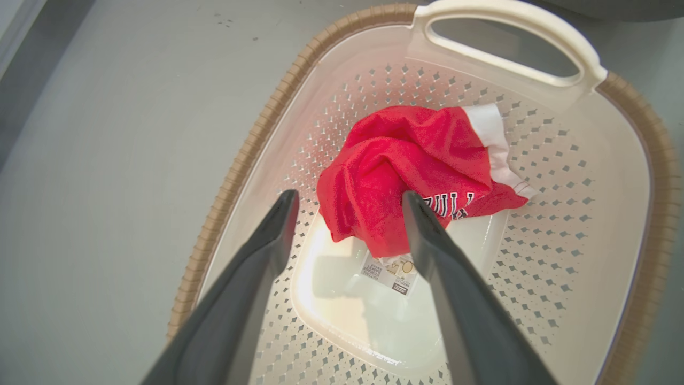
Measured from the camera, is the spot at (x=134, y=352) farther than the spot at (x=171, y=72)? Return a boolean. Answer: False
Measured from the camera, is the spot at (x=479, y=161) farther than the spot at (x=183, y=200)? Return a boolean. Answer: False
Measured from the camera, is the spot at (x=301, y=312) farther than the spot at (x=596, y=302)? Return a boolean. Answer: True
Camera-to-spot at (x=178, y=214) range in cm? Reply in plain English. Answer: I'd estimate 35.7 cm.
How far apart, point to point, are the spot at (x=301, y=312) and the spot at (x=134, y=352) in cm? Reply in plain English. Answer: Estimated: 25.8 cm.
So how far is the spot at (x=178, y=214) from the spot at (x=596, y=302) in cm? Reply in plain English. Answer: About 43.8 cm apart.
